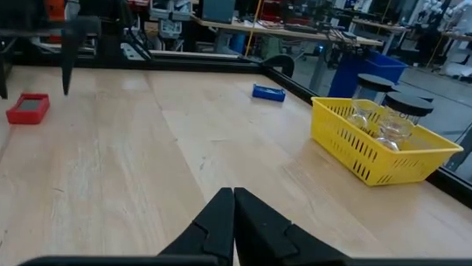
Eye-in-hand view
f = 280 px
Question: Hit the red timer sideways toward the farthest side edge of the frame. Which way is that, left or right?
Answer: right

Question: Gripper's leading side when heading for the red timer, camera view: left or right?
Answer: left

